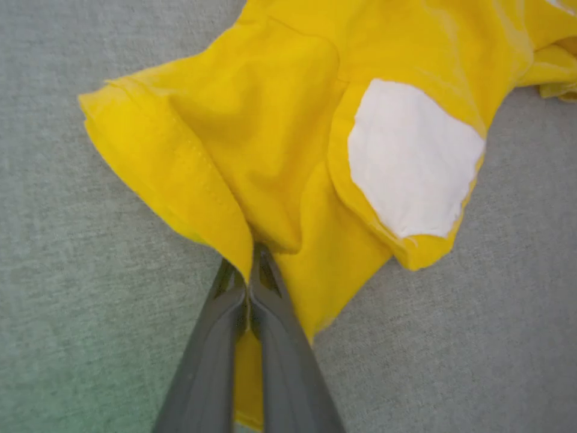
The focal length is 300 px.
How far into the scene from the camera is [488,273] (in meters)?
0.150

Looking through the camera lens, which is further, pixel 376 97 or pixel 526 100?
pixel 526 100

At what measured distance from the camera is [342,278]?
0.356ft

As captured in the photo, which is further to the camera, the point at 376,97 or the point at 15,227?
the point at 376,97

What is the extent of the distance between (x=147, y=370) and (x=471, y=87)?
175 millimetres

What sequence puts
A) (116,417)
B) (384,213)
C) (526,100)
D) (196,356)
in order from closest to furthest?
(196,356), (116,417), (384,213), (526,100)

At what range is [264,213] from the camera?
0.095 meters

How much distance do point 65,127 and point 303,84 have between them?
0.275 ft

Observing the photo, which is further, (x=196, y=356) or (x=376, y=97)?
(x=376, y=97)

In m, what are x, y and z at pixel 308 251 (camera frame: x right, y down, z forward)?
(0.006, 0.011, 0.099)

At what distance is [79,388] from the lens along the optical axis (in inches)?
3.14

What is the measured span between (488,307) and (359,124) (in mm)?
107

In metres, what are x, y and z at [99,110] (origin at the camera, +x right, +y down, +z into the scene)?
(-0.053, -0.030, 0.078)

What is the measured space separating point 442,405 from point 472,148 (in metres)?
0.108

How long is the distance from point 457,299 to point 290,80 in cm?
11.8

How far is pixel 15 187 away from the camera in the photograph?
8.2cm

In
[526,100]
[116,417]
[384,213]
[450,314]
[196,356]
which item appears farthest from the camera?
[526,100]

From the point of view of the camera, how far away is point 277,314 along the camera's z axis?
0.237ft

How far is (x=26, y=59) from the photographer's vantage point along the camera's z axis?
0.092 metres

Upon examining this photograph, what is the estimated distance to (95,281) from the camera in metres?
0.085

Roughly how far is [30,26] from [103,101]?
60mm

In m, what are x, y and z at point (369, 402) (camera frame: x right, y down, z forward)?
(0.031, 0.070, 0.117)

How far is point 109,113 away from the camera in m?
0.078
